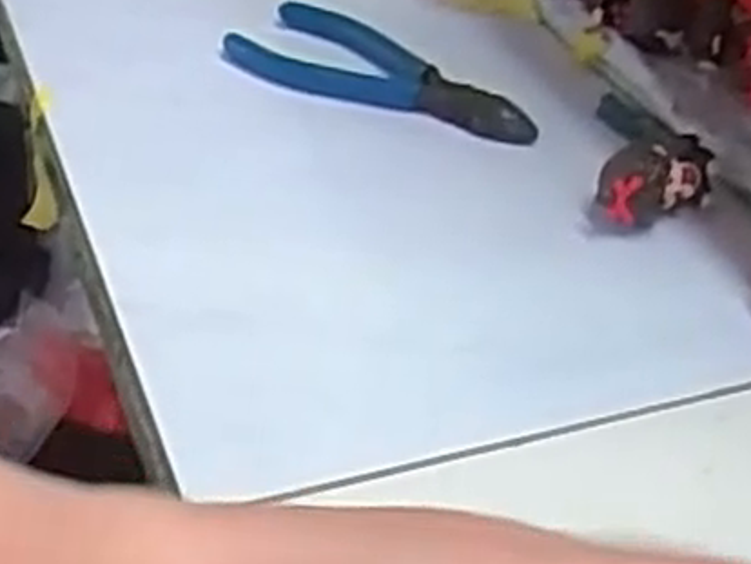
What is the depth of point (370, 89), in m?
0.506
